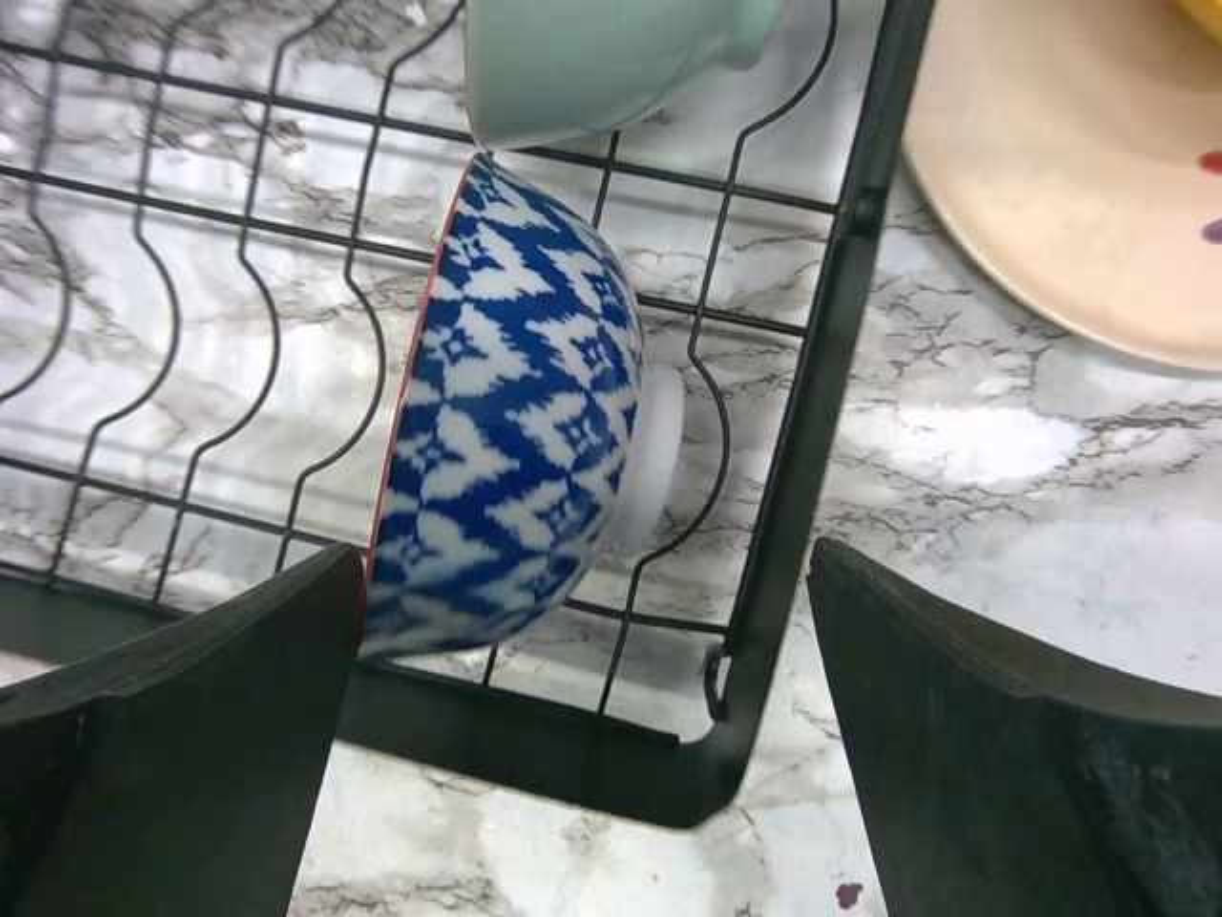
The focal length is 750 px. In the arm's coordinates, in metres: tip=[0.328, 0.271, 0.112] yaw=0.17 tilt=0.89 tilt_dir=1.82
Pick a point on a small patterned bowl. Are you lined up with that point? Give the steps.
Small patterned bowl: at (510, 444)
Going straight down, the gripper lands at: (585, 561)
Error right in the picture ≈ -0.010 m
Error up in the picture ≈ 0.022 m
Picture right, in the arm's axes = (cos(yaw), sin(yaw)) = (cos(0.17), sin(0.17)) = (0.986, 0.169)
Picture up, in the arm's axes = (-sin(yaw), cos(yaw)) = (-0.169, 0.986)
Move = error right · picture right + error up · picture up = -0.010 · (0.986, 0.169) + 0.022 · (-0.169, 0.986) = (-0.014, 0.020) m
Target = tip + move = (0.328, 0.271) + (-0.014, 0.020) = (0.314, 0.291) m
Length of the move = √((-0.014)² + 0.020²) = 0.024 m
Lined up (within 0.02 m)? 0.024 ≥ 0.02, so no
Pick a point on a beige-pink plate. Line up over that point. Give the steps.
Beige-pink plate: at (1062, 142)
Going straight down, the gripper lands at: (585, 561)
Error right in the picture ≈ 0.134 m
Error up in the picture ≈ 0.117 m
Picture right, in the arm's axes = (cos(yaw), sin(yaw)) = (cos(0.17), sin(0.17)) = (0.986, 0.169)
Picture up, in the arm's axes = (-sin(yaw), cos(yaw)) = (-0.169, 0.986)
Move = error right · picture right + error up · picture up = 0.134 · (0.986, 0.169) + 0.117 · (-0.169, 0.986) = (0.112, 0.138) m
Target = tip + move = (0.328, 0.271) + (0.112, 0.138) = (0.440, 0.409) m
Length of the move = √(0.112² + 0.138²) = 0.178 m
Lined up to begin with (within 0.02 m)? 0.178 ≥ 0.02, so no
